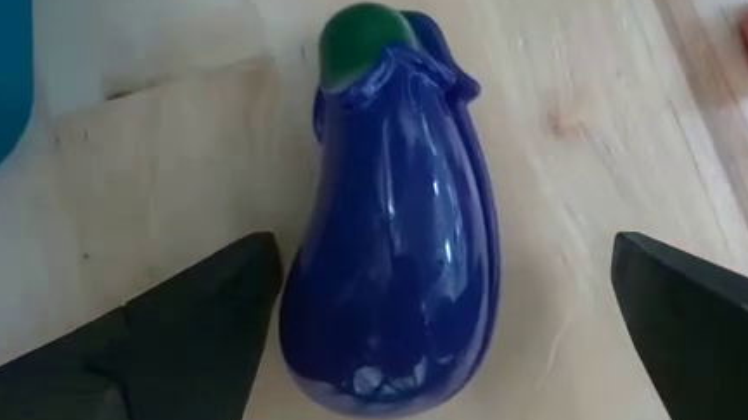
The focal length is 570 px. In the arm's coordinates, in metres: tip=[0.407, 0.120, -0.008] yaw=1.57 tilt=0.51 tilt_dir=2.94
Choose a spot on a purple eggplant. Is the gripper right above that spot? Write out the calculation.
Purple eggplant: pixel (388, 258)
Spot straight below the gripper: (460, 257)
Error right in the picture ≈ -0.016 m
Error up in the picture ≈ 0.001 m
Picture right, in the arm's axes = (cos(yaw), sin(yaw)) = (cos(1.57), sin(1.57)) = (0.001, 1.000)
Picture up, in the arm's axes = (-sin(yaw), cos(yaw)) = (-1.000, 0.001)
Move = error right × picture right + error up × picture up = -0.016 × (0.001, 1.000) + 0.001 × (-1.000, 0.001) = (-0.001, -0.016) m
New position = tip + move = (0.407, 0.120) + (-0.001, -0.016) = (0.406, 0.104) m
Length of the move = √((-0.001)² + (-0.016)²) = 0.016 m
Lined up (within 0.02 m)? 0.016 < 0.02, so yes
